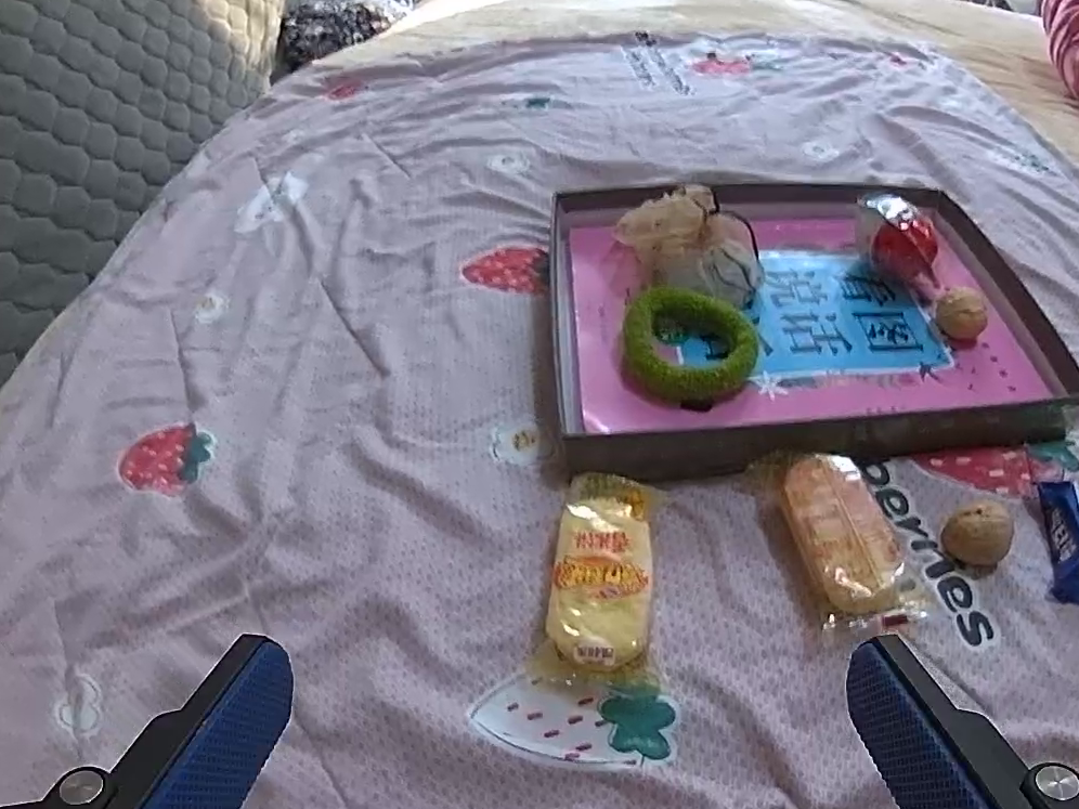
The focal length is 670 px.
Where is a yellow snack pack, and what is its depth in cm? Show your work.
Position in the image: (600, 577)
Edge pixels: (553, 571), (651, 578)
Apparent span = sqrt((651 - 553)^2 + (578 - 571)^2) = 98 px
Actual span ≈ 3.9 cm
Distance = focal length * actual span / apparent span = 670 * 3.9 / 98 = 26.7 cm
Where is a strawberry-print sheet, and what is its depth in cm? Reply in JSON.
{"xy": [288, 421], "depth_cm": 35.3}
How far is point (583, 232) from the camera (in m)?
0.458
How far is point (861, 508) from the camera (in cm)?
27.0
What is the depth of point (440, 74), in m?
0.714
